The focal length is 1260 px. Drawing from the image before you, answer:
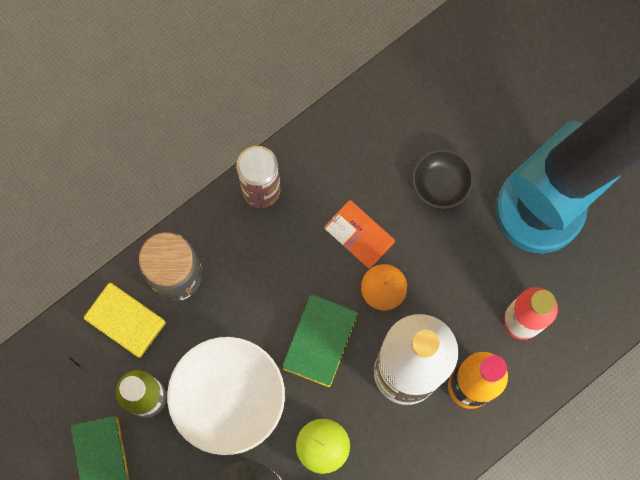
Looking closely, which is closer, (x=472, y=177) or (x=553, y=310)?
(x=553, y=310)

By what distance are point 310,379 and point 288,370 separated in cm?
3.2

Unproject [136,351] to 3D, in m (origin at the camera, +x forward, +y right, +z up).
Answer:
(1.677, -0.244, -0.148)

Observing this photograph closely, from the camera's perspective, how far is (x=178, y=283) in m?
1.62

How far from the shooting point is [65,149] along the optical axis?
253.0cm

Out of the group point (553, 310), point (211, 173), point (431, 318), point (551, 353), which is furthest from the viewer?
point (211, 173)

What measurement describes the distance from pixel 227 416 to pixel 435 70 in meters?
0.57

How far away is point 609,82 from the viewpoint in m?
1.78

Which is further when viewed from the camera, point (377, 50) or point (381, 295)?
point (377, 50)

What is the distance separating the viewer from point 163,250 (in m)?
1.61

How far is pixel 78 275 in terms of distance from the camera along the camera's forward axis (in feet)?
8.13

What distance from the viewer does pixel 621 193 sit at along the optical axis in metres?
1.75

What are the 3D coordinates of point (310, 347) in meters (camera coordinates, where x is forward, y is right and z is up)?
(1.677, -0.013, -0.143)

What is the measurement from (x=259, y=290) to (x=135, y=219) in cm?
83.8

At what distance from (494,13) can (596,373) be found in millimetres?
530

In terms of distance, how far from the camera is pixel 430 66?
5.866 feet

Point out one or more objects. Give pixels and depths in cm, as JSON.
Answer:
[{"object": "bowl", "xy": [226, 396], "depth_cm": 168.7}, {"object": "sponge", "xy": [125, 320], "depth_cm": 168.5}]

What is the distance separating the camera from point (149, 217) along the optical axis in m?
2.50
